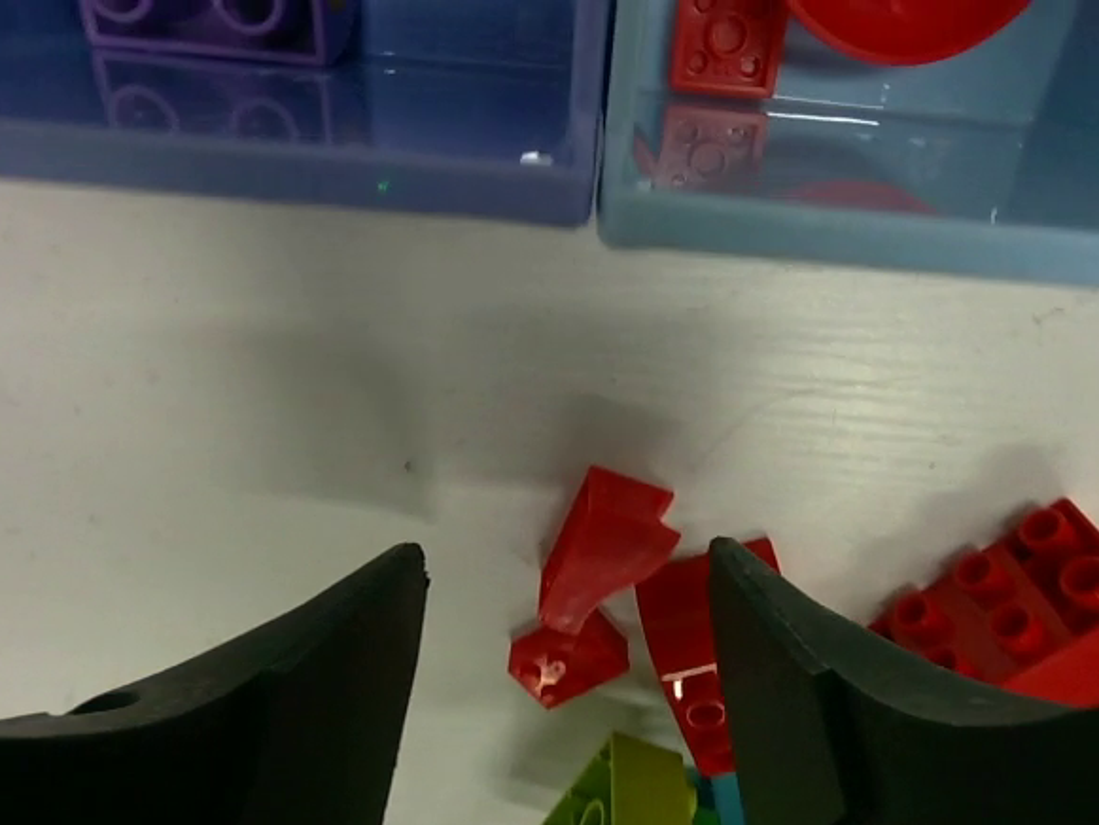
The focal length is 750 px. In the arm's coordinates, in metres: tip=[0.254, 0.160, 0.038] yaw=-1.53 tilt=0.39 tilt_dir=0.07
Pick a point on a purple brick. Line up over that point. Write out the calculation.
Purple brick: at (250, 29)
Going straight down, the gripper lands at: (566, 554)
Offset right in the image ~ -0.036 m
Offset up in the image ~ 0.092 m
Image right, in the arm's axes = (cos(yaw), sin(yaw)) = (cos(-1.53), sin(-1.53)) = (0.041, -0.999)
Image up, in the arm's axes = (-sin(yaw), cos(yaw)) = (0.999, 0.041)
Move = offset right * image right + offset up * image up = -0.036 * (0.041, -0.999) + 0.092 * (0.999, 0.041) = (0.090, 0.040) m
Target = tip + move = (0.254, 0.160) + (0.090, 0.040) = (0.344, 0.200) m
Length of the move = sqrt(0.090**2 + 0.040**2) = 0.098 m
Lined up before moving (within 0.02 m)? 0.098 >= 0.02, so no
